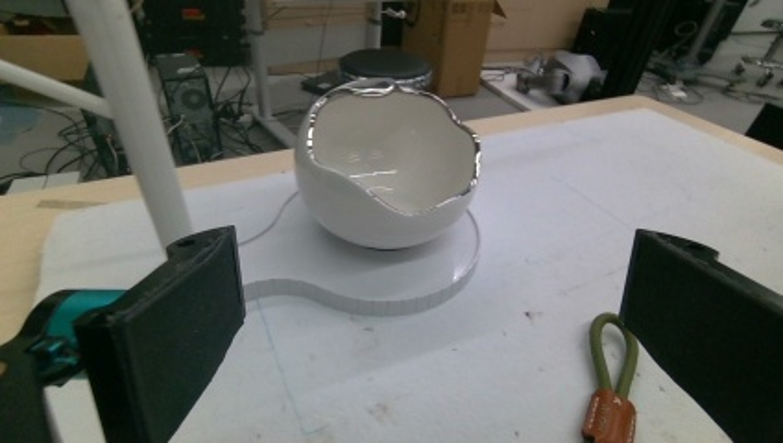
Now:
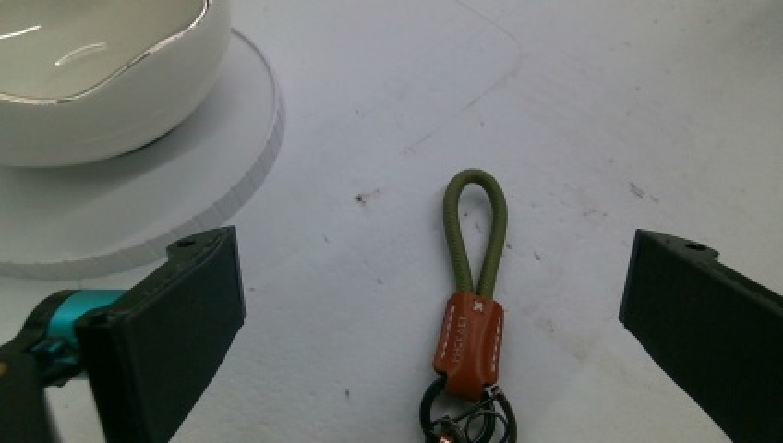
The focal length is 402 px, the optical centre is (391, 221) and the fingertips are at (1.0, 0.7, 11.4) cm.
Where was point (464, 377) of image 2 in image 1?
out of view
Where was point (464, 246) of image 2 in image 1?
[605, 362]
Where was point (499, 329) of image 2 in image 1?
[633, 422]
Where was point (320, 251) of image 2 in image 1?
[500, 340]
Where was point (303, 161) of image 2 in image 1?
[490, 282]
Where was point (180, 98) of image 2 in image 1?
[429, 232]
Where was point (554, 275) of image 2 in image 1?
[676, 405]
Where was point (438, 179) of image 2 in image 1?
[584, 316]
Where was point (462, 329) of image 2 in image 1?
[605, 411]
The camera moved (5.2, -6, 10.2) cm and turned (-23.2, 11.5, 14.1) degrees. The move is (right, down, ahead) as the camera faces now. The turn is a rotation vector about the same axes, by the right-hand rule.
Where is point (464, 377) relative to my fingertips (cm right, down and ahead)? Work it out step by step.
Same point in image 1: out of view, so can't triangulate
Depth by eye ≈ 14.6 cm
Right of the camera = (x - centre x) * depth / focal length = (464 - 391) * 14.6 / 402 = 2.7 cm
Down from the camera = (y - centre y) * depth / focal length = (377 - 221) * 14.6 / 402 = 5.7 cm
From the fingertips = (right, down, depth) - fingertips = (2.7, 5.7, 14.6) - (1.0, 0.7, 11.4) = (1.7, 5.0, 3.2) cm
If I closed now, would that point be between the fingertips? no
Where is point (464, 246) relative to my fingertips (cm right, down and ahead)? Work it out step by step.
Same point in image 1: (605, 362)
Lens distortion: small
Without the rotation = (605, 362) rotated by (23.2, -11.5, -14.1) degrees = (511, 150)
Disparity in y = 150 - 246 = -96 px
Pixels from centre = 150 - 221 = -71 px
Depth = (focal length * move down - pixels from centre * move ahead) / disparity = (402 * (-6) - (-71) * 10.2) / (-96) = (-2412 - (-724.2)) / (-96) = -1687.8 / (-96) = 17.6 cm
Right of the camera = (x - centre x) * depth / focal length = (464 - 391) * 17.6 / 402 = 3.2 cm
Down from the camera = (y - centre y) * depth / focal length = (246 - 221) * 17.6 / 402 = 1.1 cm
From the fingertips = (right, down, depth) - fingertips = (3.2, 1.1, 17.6) - (1.0, 0.7, 11.4) = (2.2, 0.4, 6.2) cm
If I closed now, would that point be between the fingertips? no
